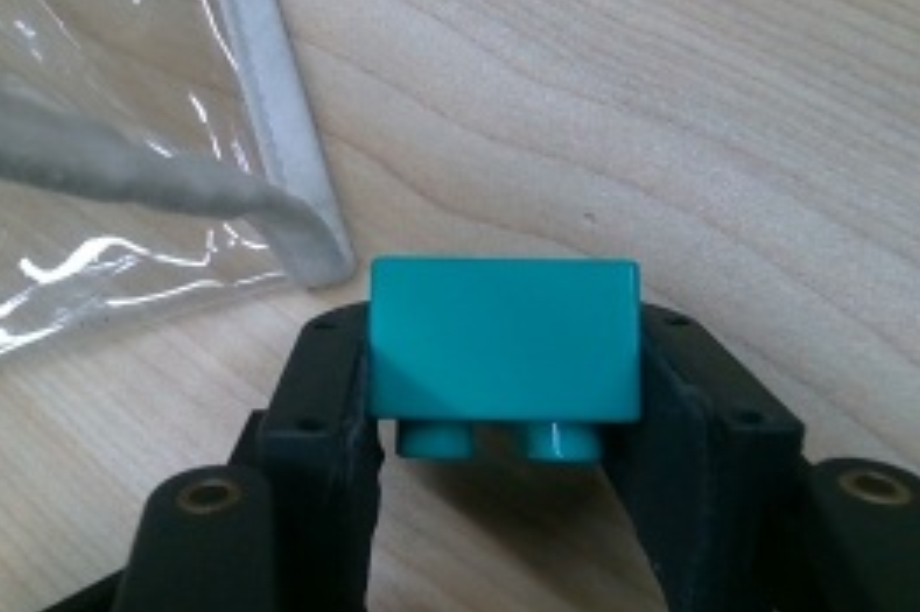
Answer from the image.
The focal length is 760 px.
(1) To grasp the teal block located at 505,337, what opening width is needed?
Solution: Approximately 18 mm
(2) Need the teal block located at 505,337's length.
Solution: Approximately 30 mm
